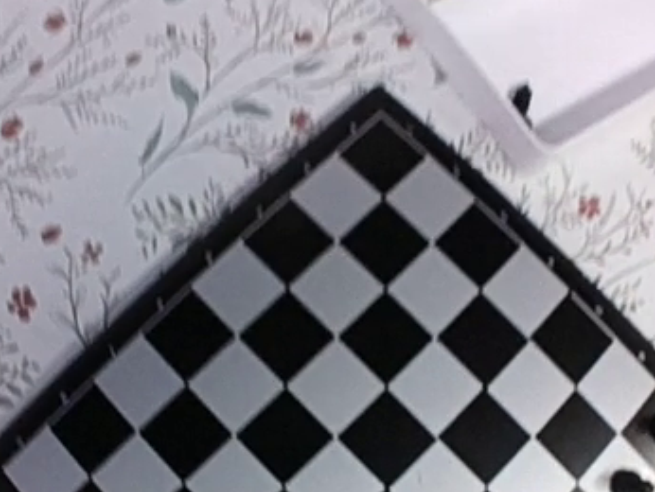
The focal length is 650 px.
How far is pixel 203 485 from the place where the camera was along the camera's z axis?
0.266m

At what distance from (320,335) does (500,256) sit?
0.306 ft

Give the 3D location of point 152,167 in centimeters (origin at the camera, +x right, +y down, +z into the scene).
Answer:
(-9.1, -4.2, 32.8)

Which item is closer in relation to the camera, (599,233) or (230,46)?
(599,233)

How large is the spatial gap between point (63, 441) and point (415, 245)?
18.8cm

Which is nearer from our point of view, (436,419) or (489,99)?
(436,419)

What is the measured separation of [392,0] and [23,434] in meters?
0.300

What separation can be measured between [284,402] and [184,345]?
0.171 feet

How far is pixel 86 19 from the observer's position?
35.7 centimetres

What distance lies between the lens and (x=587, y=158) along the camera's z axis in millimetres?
333

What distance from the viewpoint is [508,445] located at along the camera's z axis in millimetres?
273

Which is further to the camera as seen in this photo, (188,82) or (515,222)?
(188,82)

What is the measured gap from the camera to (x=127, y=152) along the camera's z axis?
1.085 ft

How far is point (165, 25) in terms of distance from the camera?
35.5 cm

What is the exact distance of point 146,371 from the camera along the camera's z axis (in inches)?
11.03

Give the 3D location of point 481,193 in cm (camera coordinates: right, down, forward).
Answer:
(7.5, -2.6, 30.9)

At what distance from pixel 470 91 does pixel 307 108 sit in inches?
3.39

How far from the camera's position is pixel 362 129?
1.041 ft

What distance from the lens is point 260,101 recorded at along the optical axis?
340 millimetres

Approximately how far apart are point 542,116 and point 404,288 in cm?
13.1

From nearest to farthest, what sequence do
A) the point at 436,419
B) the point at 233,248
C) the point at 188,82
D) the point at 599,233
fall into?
1. the point at 436,419
2. the point at 233,248
3. the point at 599,233
4. the point at 188,82

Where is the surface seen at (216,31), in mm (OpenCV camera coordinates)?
(-62, -124, 354)

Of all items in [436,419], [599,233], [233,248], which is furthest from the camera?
[599,233]
